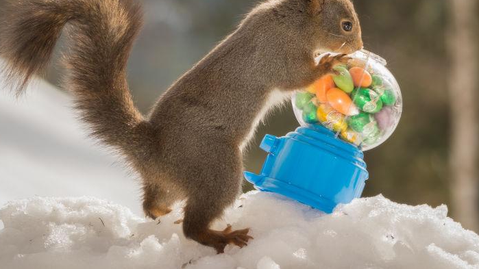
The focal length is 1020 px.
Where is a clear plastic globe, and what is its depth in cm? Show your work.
Pixel: (353, 100)
Edges: (293, 107), (401, 96)
Size in pixels = √((401 - 293)² + (107 - 96)²) = 109 px
Actual size ≈ 6.6 cm
Distance from the camera = focal length × actual size / size in pixels = 1020 × 6.6 / 109 = 61.8 cm
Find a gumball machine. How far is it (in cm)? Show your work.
Pixel: (333, 135)
Edges: (285, 195), (385, 62)
Size in pixels = √((385 - 285)² + (195 - 62)²) = 166 px
Actual size ≈ 9.9 cm
Distance from the camera = focal length × actual size / size in pixels = 1020 × 9.9 / 166 = 60.8 cm
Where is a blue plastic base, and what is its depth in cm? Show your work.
Pixel: (311, 168)
Edges: (245, 172), (367, 176)
Size in pixels = √((367 - 245)² + (176 - 172)²) = 122 px
Actual size ≈ 7.1 cm
Distance from the camera = focal length × actual size / size in pixels = 1020 × 7.1 / 122 = 59.4 cm
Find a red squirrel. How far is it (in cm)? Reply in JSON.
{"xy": [199, 94], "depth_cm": 58.1}
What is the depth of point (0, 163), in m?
0.703
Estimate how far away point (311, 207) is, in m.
0.573
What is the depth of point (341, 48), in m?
0.652
